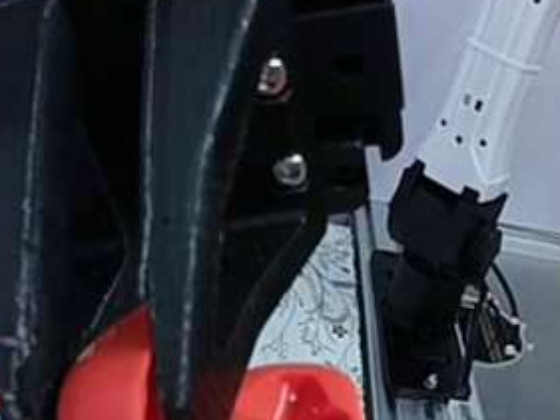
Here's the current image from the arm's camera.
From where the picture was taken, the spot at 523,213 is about 76.7 centimeters away.
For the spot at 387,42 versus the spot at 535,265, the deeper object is the spot at 535,265.
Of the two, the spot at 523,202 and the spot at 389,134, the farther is the spot at 523,202.
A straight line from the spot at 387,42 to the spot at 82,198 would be 6.6 centimeters long.
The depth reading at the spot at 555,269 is 71.4 centimeters.
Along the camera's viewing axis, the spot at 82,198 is 11.3 centimeters out.
